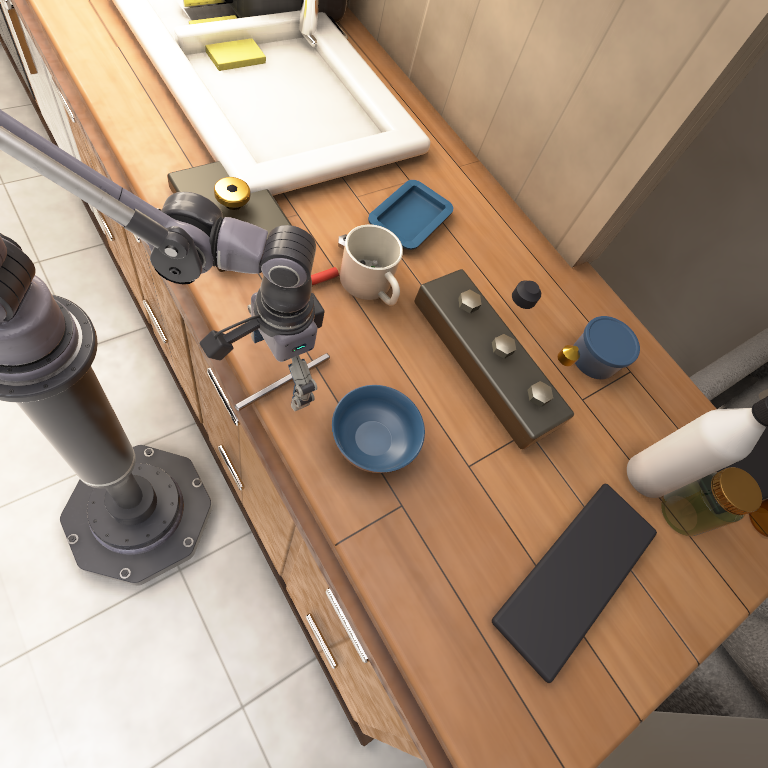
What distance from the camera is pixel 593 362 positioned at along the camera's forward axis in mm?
892

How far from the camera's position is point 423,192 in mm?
1029

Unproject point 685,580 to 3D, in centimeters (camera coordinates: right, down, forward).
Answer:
(42.8, 27.9, 78.6)

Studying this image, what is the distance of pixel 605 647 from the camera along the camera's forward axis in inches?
28.30

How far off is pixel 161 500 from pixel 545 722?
1119 millimetres

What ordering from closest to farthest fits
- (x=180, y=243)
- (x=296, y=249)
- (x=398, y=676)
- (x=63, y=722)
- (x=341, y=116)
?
(x=180, y=243) → (x=296, y=249) → (x=398, y=676) → (x=341, y=116) → (x=63, y=722)

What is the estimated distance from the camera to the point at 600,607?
73.0cm

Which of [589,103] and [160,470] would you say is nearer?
[589,103]

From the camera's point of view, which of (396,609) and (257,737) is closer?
(396,609)

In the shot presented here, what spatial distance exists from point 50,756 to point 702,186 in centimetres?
235.6

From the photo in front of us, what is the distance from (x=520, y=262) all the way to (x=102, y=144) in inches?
30.53

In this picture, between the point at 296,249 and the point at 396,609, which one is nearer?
the point at 296,249

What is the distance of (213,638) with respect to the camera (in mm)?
1432

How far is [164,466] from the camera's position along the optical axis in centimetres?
156.6

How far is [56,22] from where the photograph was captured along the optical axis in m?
1.06

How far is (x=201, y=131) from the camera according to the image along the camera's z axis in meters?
0.96

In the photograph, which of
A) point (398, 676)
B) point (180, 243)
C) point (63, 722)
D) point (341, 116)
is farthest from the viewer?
point (63, 722)

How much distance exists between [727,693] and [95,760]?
1.46 m

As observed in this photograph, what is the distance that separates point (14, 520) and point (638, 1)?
68.62 inches

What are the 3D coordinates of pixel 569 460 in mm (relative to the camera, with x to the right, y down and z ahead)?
(281, 116, 840)

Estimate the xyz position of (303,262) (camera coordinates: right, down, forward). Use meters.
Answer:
(-0.078, -0.118, 0.538)

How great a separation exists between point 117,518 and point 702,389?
1.43 m

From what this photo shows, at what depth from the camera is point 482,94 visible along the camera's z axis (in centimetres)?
105.2
